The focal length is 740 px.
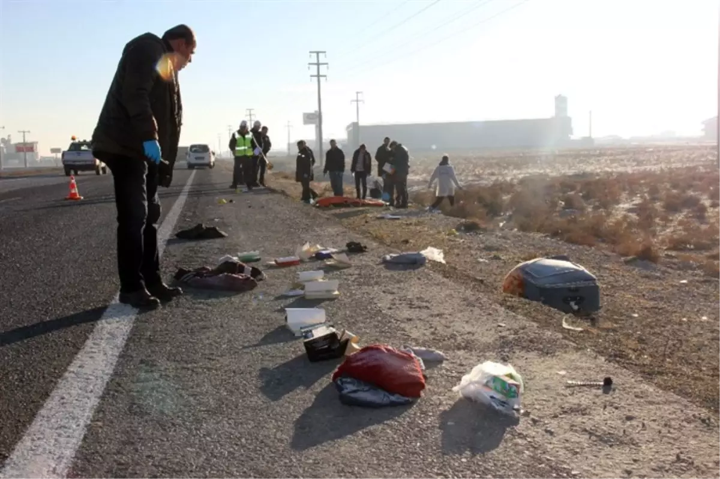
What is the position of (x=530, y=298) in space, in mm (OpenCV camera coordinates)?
(1586, 543, 6883)

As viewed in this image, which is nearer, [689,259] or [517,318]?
[517,318]

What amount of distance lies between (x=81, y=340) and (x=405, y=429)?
2221 mm

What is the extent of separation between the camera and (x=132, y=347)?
4.13m

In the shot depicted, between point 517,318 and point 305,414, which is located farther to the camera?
point 517,318

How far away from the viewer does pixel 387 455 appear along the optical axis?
2758 millimetres

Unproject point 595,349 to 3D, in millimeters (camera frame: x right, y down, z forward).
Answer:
(1403, 652, 4414)

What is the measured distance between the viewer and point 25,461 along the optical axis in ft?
8.69

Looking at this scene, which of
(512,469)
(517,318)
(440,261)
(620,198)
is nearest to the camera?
(512,469)

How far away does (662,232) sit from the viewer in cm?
1780

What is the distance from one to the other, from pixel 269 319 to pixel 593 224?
44.6ft

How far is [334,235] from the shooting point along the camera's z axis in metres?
10.3

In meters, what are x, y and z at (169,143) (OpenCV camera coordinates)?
(-1.39, -0.70, 5.41)

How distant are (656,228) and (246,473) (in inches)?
697

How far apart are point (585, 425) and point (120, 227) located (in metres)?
3.47

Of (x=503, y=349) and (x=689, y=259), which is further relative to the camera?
(x=689, y=259)

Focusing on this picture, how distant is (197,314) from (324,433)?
2274 millimetres

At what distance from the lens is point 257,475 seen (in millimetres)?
2580

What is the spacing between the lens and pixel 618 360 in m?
4.20

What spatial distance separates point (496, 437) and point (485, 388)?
39cm

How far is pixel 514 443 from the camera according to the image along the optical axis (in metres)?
2.88

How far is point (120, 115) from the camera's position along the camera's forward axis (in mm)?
4918

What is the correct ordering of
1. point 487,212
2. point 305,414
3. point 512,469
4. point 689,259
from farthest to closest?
1. point 487,212
2. point 689,259
3. point 305,414
4. point 512,469
